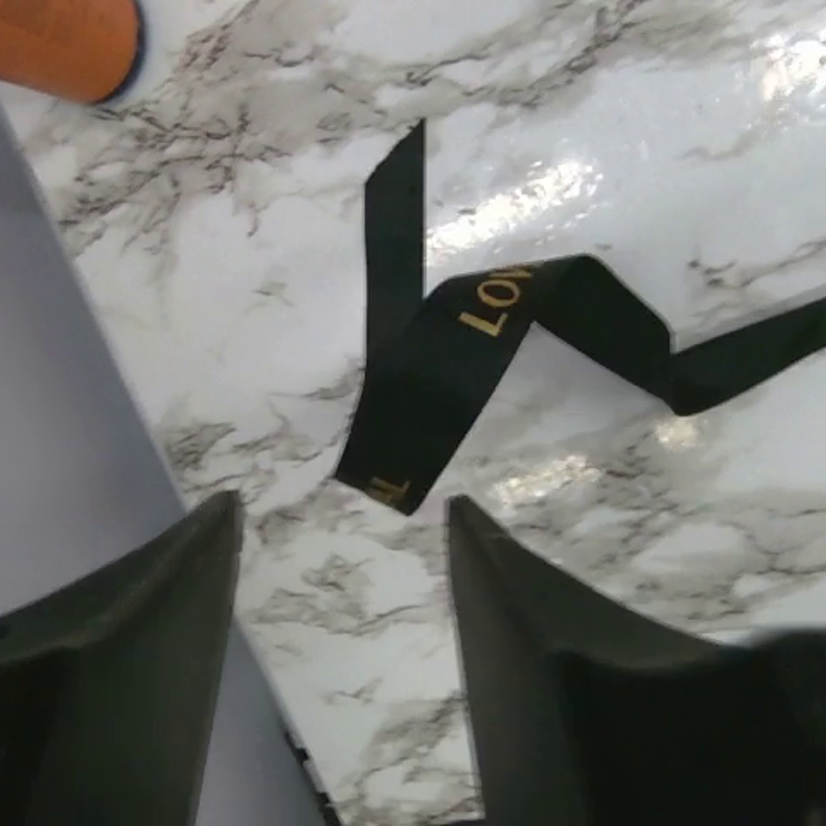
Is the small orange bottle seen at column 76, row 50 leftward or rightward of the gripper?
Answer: left
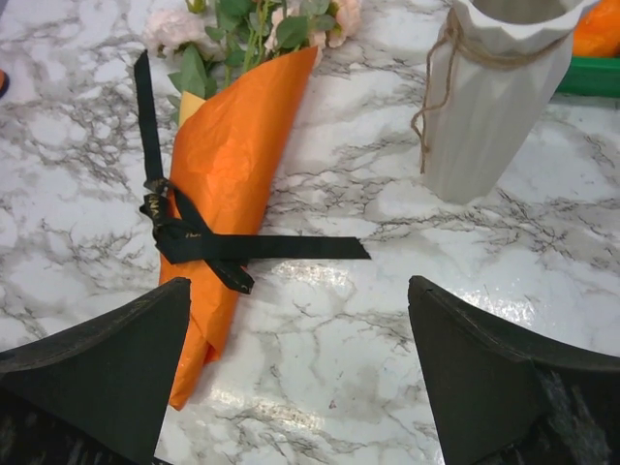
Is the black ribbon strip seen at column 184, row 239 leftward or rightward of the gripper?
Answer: left
